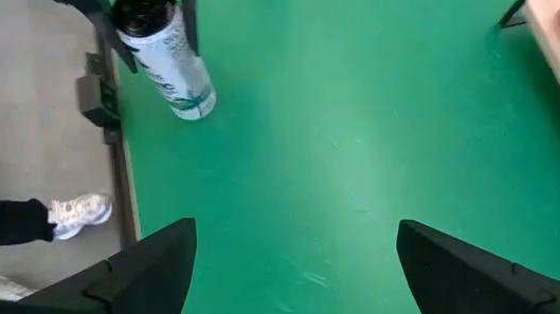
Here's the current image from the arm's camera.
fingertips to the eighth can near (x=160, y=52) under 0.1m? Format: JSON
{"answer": false}
